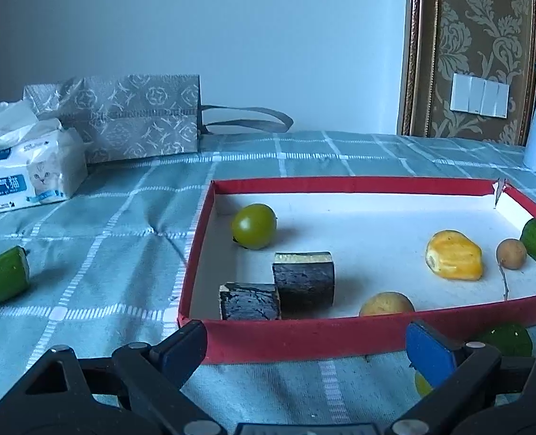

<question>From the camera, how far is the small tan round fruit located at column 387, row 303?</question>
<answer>7.0 inches</answer>
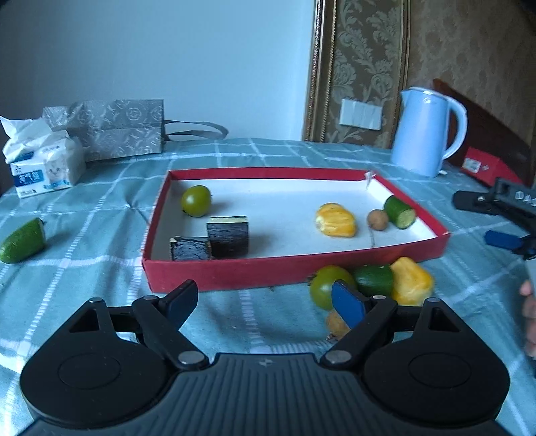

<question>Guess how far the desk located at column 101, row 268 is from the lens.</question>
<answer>7.5 inches</answer>
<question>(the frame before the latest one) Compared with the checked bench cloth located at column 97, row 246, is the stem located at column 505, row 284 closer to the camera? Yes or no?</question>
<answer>Yes</answer>
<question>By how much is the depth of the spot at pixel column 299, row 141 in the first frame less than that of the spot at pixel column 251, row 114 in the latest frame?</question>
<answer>6.4 inches</answer>
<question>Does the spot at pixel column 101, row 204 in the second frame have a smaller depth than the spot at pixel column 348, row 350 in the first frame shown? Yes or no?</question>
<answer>No</answer>
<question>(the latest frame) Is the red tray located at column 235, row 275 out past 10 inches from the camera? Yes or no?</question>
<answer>No</answer>
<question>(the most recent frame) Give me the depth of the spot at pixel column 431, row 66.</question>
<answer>30.5 inches</answer>
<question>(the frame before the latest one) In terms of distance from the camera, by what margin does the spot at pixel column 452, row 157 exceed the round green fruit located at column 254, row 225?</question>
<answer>10.7 inches</answer>
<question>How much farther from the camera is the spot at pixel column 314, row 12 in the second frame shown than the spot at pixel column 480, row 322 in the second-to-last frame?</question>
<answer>15.4 inches</answer>
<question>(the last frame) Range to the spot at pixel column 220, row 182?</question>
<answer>13.2 inches</answer>
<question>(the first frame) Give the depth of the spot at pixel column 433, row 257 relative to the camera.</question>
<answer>9.6 inches</answer>
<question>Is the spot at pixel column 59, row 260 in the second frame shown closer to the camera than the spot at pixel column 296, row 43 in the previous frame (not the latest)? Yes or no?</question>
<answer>Yes</answer>
